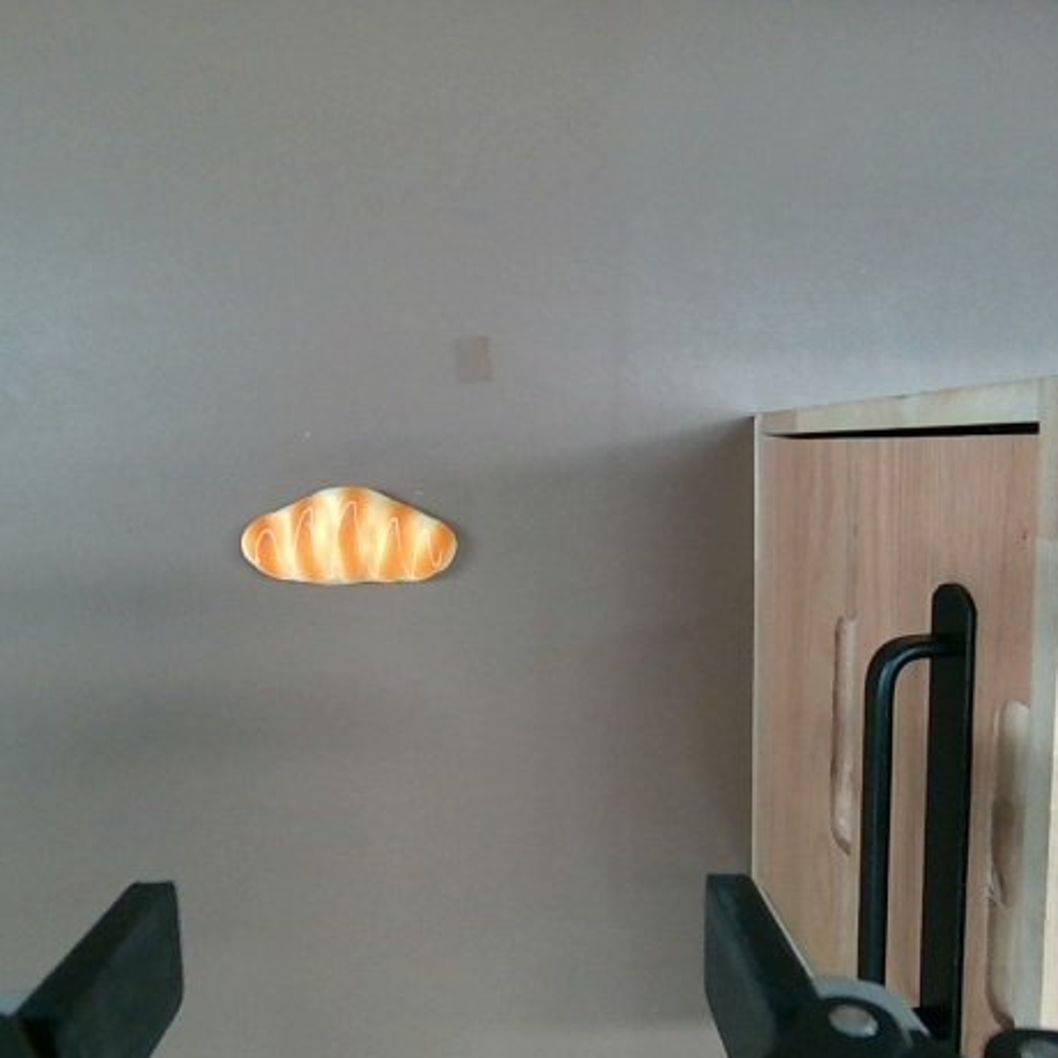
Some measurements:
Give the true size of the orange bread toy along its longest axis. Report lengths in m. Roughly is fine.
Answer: 0.13 m or so.
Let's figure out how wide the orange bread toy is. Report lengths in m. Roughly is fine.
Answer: Maybe 0.06 m.
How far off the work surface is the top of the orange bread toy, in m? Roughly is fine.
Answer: Its top is 0.04 m up.
